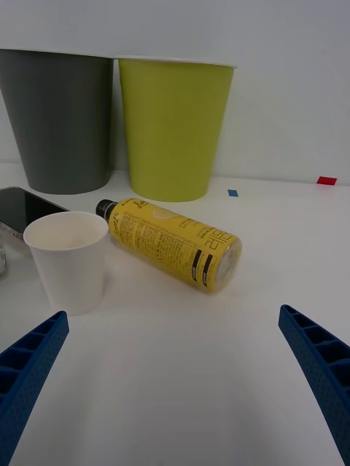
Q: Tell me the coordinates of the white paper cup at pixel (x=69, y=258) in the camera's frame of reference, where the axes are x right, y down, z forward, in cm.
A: (-8.6, 2.0, 23.5)
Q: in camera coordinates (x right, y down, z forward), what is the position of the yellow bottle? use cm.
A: (1.8, 1.9, 29.8)
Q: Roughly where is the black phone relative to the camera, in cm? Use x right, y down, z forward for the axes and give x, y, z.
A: (-21.8, -3.4, 39.3)
